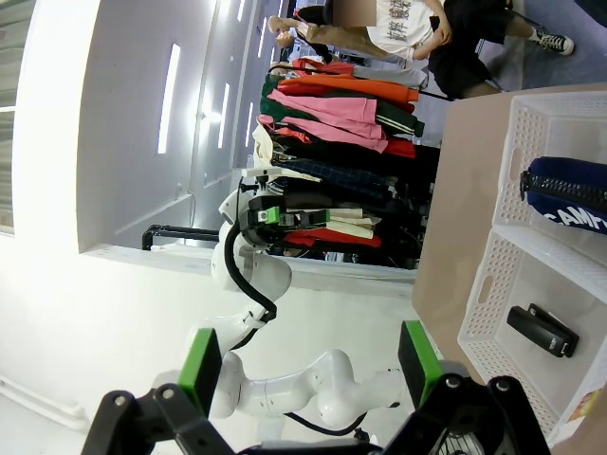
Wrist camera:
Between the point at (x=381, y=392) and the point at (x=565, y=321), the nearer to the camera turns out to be the point at (x=565, y=321).
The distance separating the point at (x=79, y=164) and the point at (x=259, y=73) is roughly 15.1 feet.
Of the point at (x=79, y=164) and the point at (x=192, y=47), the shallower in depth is the point at (x=79, y=164).
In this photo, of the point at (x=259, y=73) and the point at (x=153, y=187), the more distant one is the point at (x=259, y=73).
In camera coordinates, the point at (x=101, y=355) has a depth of 6.2 feet.
